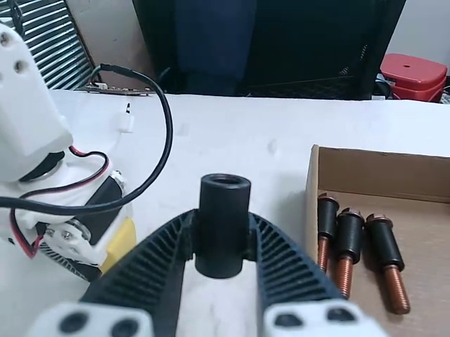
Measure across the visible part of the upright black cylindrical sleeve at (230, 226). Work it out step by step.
Real size ≈ 2.1 cm
Edge pixels: (197, 224), (249, 228)
Size in pixels = sqrt((249 - 197)^2 + (228 - 224)^2) = 52 px
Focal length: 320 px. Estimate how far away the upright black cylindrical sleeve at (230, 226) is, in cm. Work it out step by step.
Distance = focal length * real size / size in pixels = 320 * 2.1 / 52 = 12.9 cm
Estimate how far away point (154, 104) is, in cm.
44.0
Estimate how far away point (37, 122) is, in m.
0.150
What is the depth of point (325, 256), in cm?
22.8
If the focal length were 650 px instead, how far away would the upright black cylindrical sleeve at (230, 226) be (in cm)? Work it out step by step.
Distance = focal length * real size / size in pixels = 650 * 2.1 / 52 = 26.2 cm
